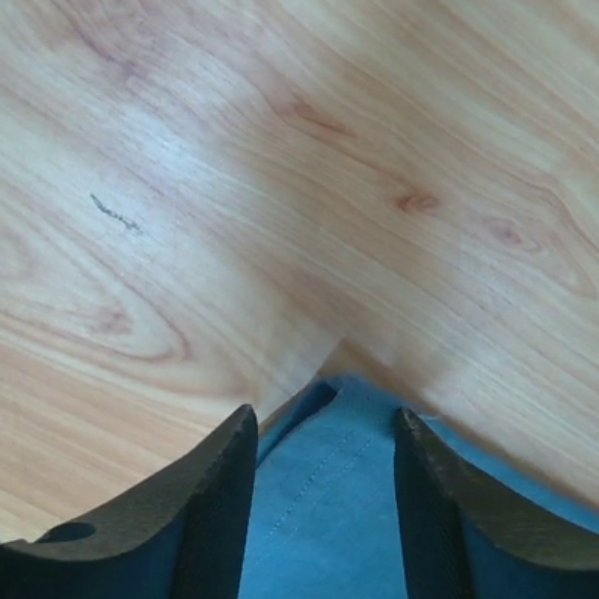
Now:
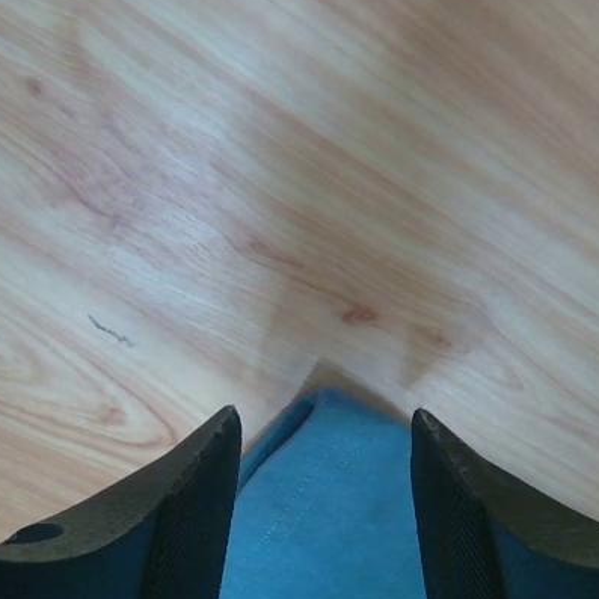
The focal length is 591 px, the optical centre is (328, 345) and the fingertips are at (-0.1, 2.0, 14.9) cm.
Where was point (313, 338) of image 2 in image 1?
[360, 230]
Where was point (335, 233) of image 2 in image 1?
[397, 93]
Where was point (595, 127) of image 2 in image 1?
out of view
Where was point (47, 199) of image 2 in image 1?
[42, 38]
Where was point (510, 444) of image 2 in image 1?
[574, 363]
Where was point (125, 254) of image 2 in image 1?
[140, 114]
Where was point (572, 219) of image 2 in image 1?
out of view
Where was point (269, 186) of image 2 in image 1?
[321, 28]
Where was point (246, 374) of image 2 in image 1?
[279, 274]
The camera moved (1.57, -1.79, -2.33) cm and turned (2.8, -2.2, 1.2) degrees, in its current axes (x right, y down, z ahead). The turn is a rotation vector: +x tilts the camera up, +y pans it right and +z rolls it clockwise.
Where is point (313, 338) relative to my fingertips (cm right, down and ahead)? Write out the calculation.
Match in image 1: (360, 230)
Lens distortion: small
With the camera's turn undone = (360, 230) rotated by (-2.8, 2.2, -1.2) degrees = (380, 259)
Parallax in y = 259 - 338 = -79 px
Pixels from centre = 259 - 345 = -86 px
Depth = (focal length · move down - pixels from centre · move ahead) / parallax = (591 · (-1.79) - (-86) · (-2.33)) / (-79) = (-1057.89 - 200.38) / (-79) = -1258.27 / (-79) = 15.9 cm
Right of the camera = (x - centre x) · depth / focal length = (313 - 328) · 15.9 / 591 = -0.4 cm
Down from the camera = (y - centre y) · depth / focal length = (338 - 345) · 15.9 / 591 = -0.2 cm
Offset = (right, down, depth) - fingertips = (-0.4, -0.2, 15.9) - (-0.1, 2.0, 14.9) = (-0.3, -2.2, 1.0) cm
If I closed now, would that point be between the fingertips? no
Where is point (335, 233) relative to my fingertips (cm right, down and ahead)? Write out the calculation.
Match in image 1: (397, 93)
Lens distortion: small
With the camera's turn undone = (397, 93) rotated by (-2.8, 2.2, -1.2) degrees = (414, 124)
Parallax in y = 124 - 233 = -109 px
Pixels from centre = 124 - 345 = -221 px
Depth = (focal length · move down - pixels from centre · move ahead) / parallax = (591 · (-1.79) - (-221) · (-2.33)) / (-109) = (-1057.89 - 514.93) / (-109) = -1572.82 / (-109) = 14.4 cm
Right of the camera = (x - centre x) · depth / focal length = (335 - 328) · 14.4 / 591 = 0.2 cm
Down from the camera = (y - centre y) · depth / focal length = (233 - 345) · 14.4 / 591 = -2.7 cm
Offset = (right, down, depth) - fingertips = (0.2, -2.7, 14.4) - (-0.1, 2.0, 14.9) = (0.3, -4.7, -0.5) cm
If I closed now, would that point be between the fingertips? no
